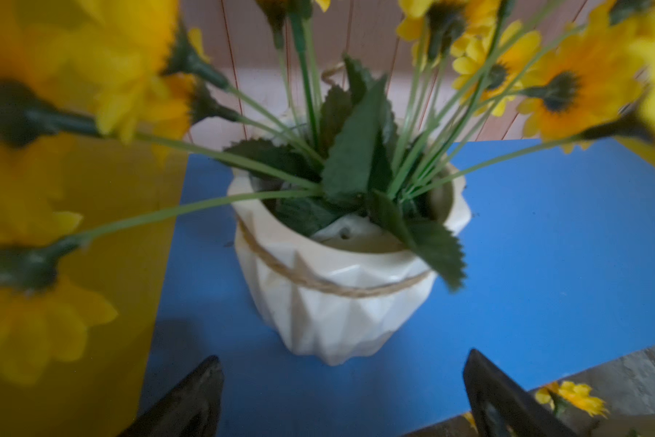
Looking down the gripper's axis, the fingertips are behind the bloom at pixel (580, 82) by 3 centimetres.
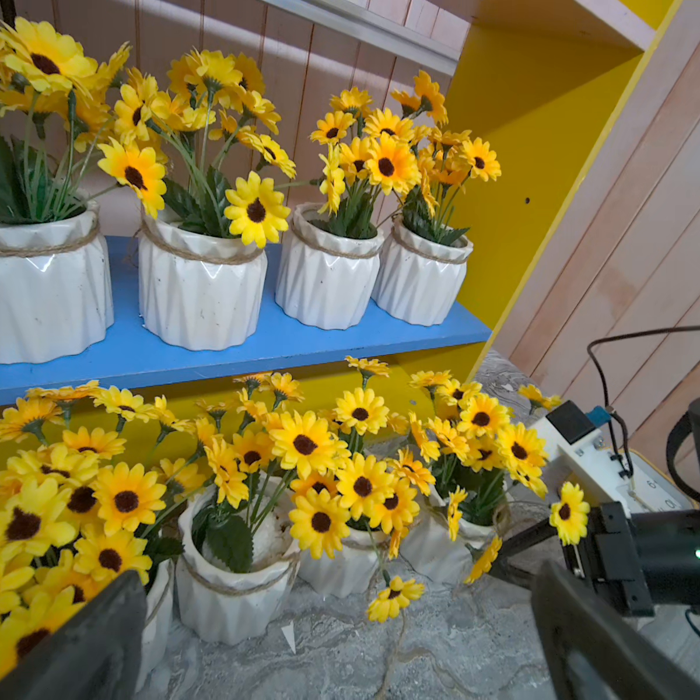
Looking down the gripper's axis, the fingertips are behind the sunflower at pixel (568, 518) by 14 centimetres.
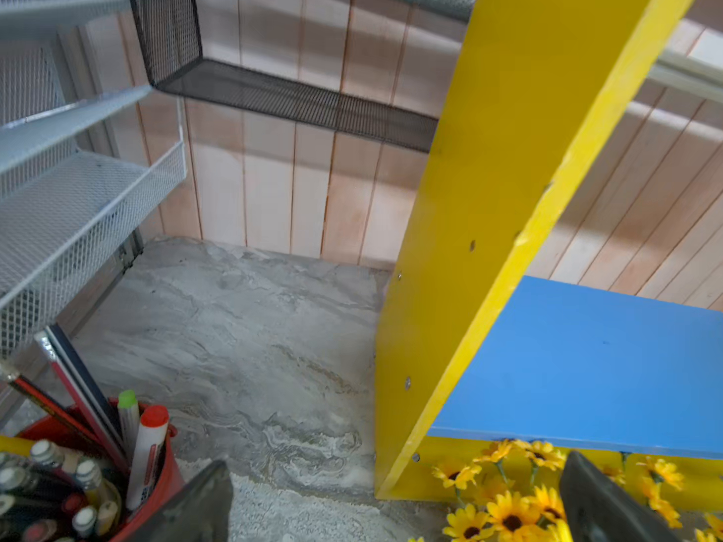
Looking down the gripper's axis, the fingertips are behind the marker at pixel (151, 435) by 8 centimetres.
